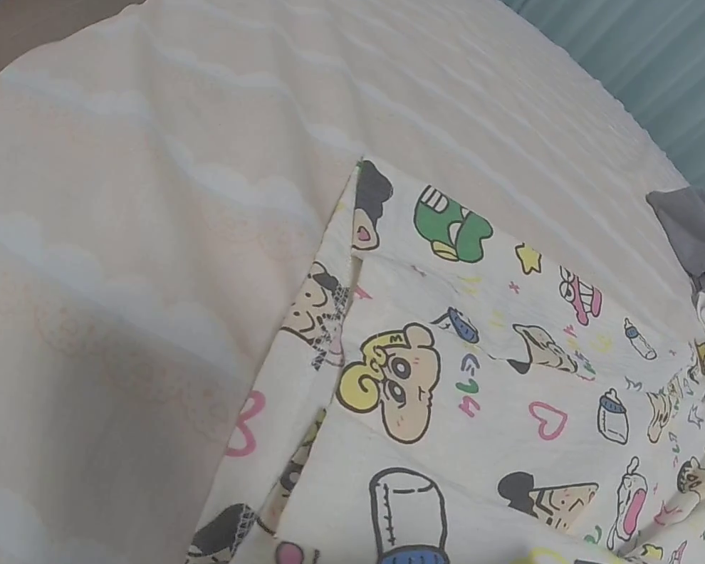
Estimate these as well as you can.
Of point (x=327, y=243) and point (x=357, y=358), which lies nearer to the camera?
point (x=357, y=358)

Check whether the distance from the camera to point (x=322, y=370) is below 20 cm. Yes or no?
yes

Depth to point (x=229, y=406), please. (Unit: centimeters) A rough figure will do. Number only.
11

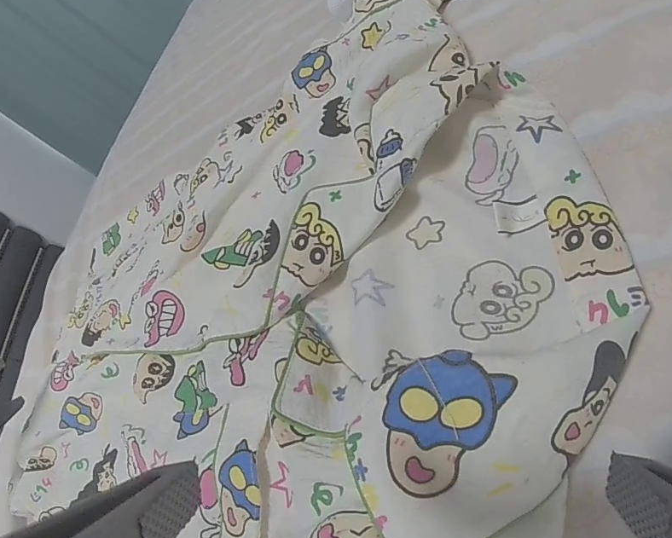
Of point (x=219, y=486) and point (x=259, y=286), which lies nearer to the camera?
point (x=219, y=486)

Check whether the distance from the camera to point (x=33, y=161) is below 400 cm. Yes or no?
yes

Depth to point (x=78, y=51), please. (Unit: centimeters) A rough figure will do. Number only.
165

